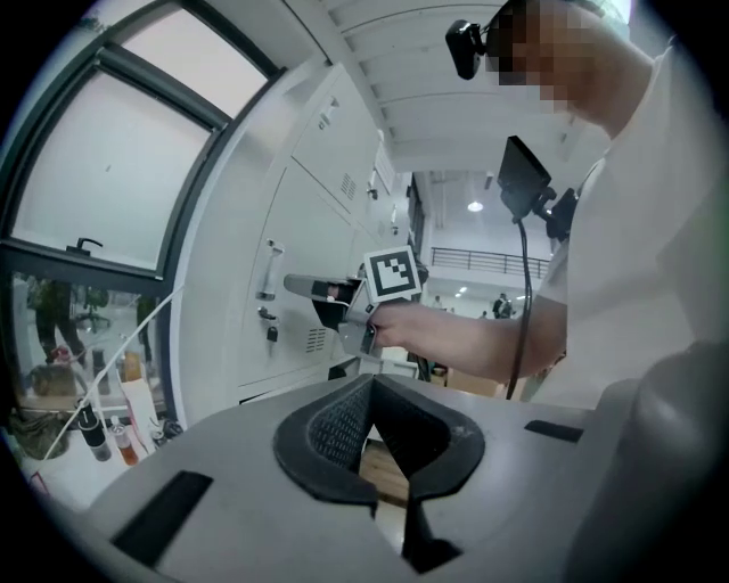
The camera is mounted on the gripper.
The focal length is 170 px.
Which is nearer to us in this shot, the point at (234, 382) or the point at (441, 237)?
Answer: The point at (234, 382)
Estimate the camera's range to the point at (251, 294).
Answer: 10.3 inches
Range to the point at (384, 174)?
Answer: 27.2 inches
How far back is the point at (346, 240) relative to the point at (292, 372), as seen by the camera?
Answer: 5.7 inches
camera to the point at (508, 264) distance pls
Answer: 204.3 inches
